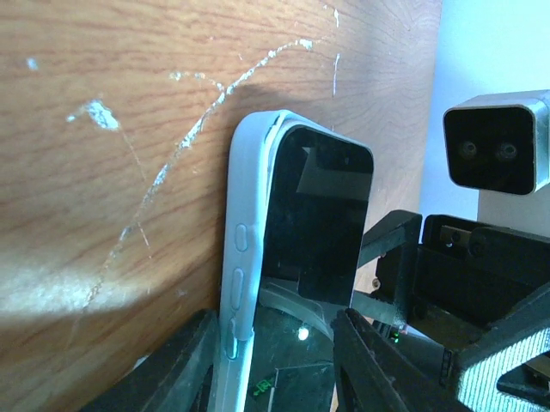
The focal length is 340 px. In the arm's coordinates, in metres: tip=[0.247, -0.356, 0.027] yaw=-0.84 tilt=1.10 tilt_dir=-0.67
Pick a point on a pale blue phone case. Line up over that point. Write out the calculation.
Pale blue phone case: pixel (246, 198)
Where the gripper would land: (258, 323)
Offset right in the image ~ 0.001 m
Offset up in the image ~ 0.037 m
Image right, in the arm's axes = (cos(yaw), sin(yaw)) = (cos(-0.84), sin(-0.84)) = (0.667, -0.745)
Image up, in the arm's axes = (-sin(yaw), cos(yaw)) = (0.745, 0.667)
Move = offset right * image right + offset up * image up = 0.001 * (0.667, -0.745) + 0.037 * (0.745, 0.667) = (0.028, 0.024) m
Goal = tip + move = (0.247, -0.356) + (0.028, 0.024) = (0.275, -0.332) m
Distance to move = sqrt(0.028**2 + 0.024**2) = 0.037 m
Lined up before moving (within 0.02 m)? 0.037 >= 0.02, so no
